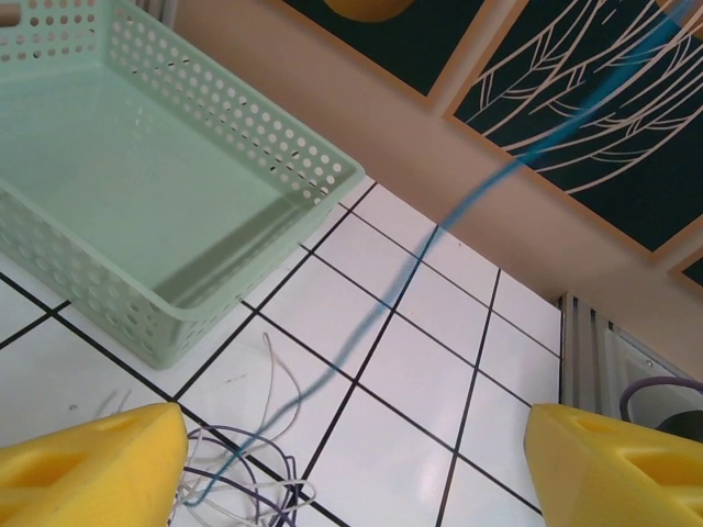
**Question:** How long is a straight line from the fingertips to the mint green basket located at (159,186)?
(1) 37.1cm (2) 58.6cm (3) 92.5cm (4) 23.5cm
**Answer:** 1

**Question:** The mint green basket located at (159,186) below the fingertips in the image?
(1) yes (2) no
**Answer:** 2

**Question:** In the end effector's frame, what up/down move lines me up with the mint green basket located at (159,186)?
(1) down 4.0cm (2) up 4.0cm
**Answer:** 1

